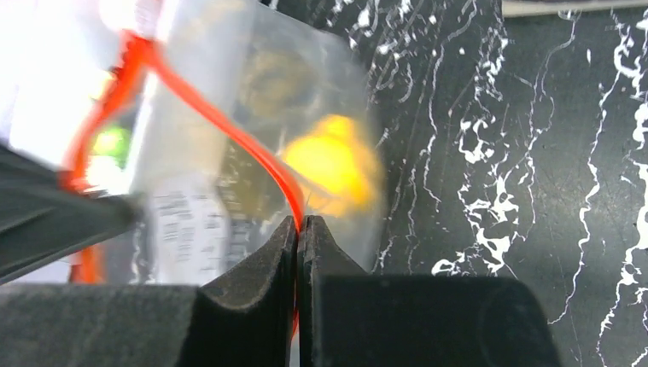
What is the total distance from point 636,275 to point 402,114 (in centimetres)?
23.0

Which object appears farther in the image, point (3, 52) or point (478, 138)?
point (3, 52)

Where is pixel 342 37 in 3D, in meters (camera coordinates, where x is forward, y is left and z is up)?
(0.428, -0.022, 0.170)

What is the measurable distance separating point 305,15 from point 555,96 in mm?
298

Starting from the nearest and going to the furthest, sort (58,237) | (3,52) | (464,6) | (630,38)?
(58,237) → (630,38) → (464,6) → (3,52)

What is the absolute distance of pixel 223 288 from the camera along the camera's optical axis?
3.09 inches

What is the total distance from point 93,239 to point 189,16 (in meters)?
0.29

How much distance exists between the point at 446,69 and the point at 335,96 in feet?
0.40

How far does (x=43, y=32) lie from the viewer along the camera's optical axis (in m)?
0.52

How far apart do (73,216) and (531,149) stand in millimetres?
332

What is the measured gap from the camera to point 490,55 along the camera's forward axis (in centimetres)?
34.1

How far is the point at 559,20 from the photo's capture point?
31.4 cm

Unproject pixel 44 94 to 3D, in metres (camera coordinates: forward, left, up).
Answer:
(0.534, 0.411, 0.131)

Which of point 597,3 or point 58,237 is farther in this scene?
point 597,3

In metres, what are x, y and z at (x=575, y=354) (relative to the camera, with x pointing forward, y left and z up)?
(0.284, -0.193, -0.132)

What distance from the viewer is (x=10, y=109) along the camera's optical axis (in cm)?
54.5

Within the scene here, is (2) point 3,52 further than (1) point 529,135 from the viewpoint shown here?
Yes

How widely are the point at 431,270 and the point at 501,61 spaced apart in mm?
202

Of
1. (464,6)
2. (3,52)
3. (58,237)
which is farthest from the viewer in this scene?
(3,52)

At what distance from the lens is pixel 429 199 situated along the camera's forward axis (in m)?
0.36

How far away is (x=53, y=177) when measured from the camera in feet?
0.57

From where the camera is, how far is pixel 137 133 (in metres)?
0.36

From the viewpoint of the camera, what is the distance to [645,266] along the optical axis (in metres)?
0.27
